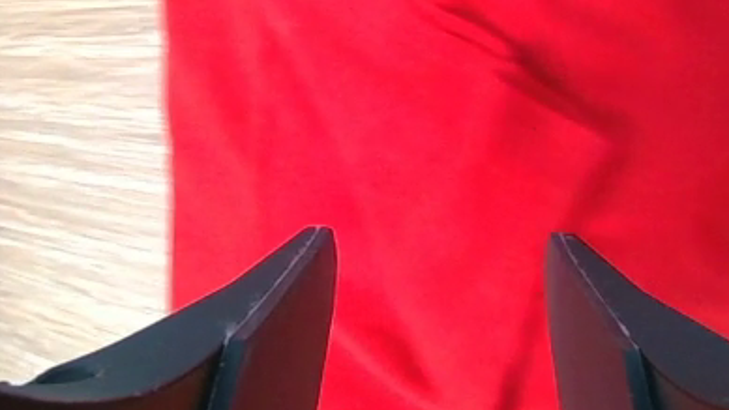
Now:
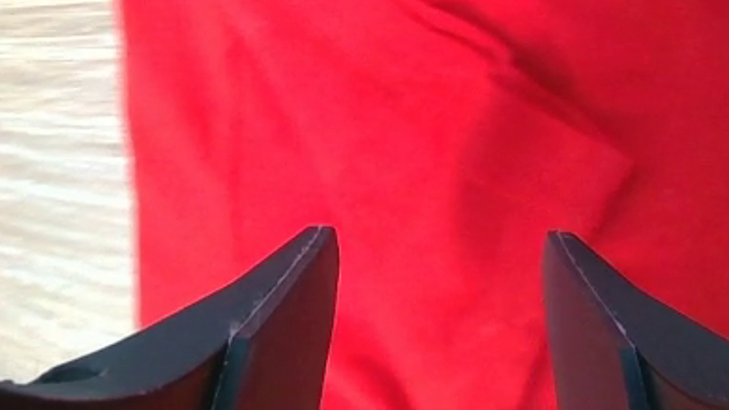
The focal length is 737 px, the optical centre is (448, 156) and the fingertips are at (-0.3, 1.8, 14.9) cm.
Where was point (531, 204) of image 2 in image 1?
[527, 184]
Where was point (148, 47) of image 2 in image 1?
[189, 46]
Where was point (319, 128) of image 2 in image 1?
[343, 118]
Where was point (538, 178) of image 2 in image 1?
[533, 162]
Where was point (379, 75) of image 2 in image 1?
[396, 71]
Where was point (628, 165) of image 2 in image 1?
[612, 150]
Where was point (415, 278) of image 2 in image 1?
[423, 249]
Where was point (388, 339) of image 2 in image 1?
[398, 303]
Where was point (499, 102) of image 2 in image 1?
[501, 94]
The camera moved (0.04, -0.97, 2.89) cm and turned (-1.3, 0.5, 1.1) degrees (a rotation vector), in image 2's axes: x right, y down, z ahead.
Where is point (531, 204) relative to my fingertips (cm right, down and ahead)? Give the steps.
Same point in image 1: (527, 184)
Lens distortion: small
Without the rotation = (527, 184) rotated by (1.3, -0.5, -1.1) degrees = (521, 166)
Shift in y = 166 - 204 = -38 px
Pixels from centre = 166 - 156 = 10 px
Depth = (focal length · move down - pixels from centre · move ahead) / shift = (737 · (-0.97) - 10 · 2.89) / (-38) = (-714.89 - 28.9) / (-38) = -743.79 / (-38) = 19.6 cm
Right of the camera = (x - centre x) · depth / focal length = (531 - 448) · 19.6 / 737 = 2.2 cm
Down from the camera = (y - centre y) · depth / focal length = (204 - 156) · 19.6 / 737 = 1.3 cm
From the fingertips = (right, down, depth) - fingertips = (2.2, 1.3, 19.6) - (-0.3, 1.8, 14.9) = (2.5, -0.5, 4.7) cm
Between the fingers? no
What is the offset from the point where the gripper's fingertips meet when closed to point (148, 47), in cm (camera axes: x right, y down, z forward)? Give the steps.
Same point in image 1: (189, 46)
Lens distortion: small
Without the rotation = (189, 46) rotated by (1.3, -0.5, -1.1) degrees = (179, 34)
Shift in x = 179 - 148 = 31 px
Pixels from centre = 179 - 448 = -269 px
Depth = (focal length · move right - pixels from centre · move ahead) / shift = (737 · 0.04 - (-269) · 2.89) / 31 = (29.48 - (-777.41)) / 31 = 806.89 / 31 = 26.0 cm
Right of the camera = (x - centre x) · depth / focal length = (148 - 448) · 26.0 / 737 = -10.6 cm
Down from the camera = (y - centre y) · depth / focal length = (47 - 156) · 26.0 / 737 = -3.8 cm
From the fingertips = (right, down, depth) - fingertips = (-10.6, -3.8, 26.0) - (-0.3, 1.8, 14.9) = (-10.3, -5.6, 11.1) cm
Between the fingers? no
